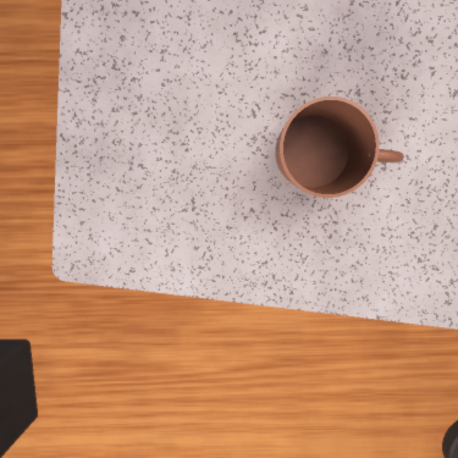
In camera terms, does the TCP go up or down to point at the mug? -> up
Test item: indicate whether point <331, 49> is located left or right of the gripper. -> right
Q: in the end effector's frame, how should the end effector translate to align with point <364, 100> (millimeters)? Roughly is fine. Just the number. Positive means left and up. -> (-120, 125)
Given the wrist camera frame, should the end effector be moved up or down to point directly at point <331, 49>? -> up
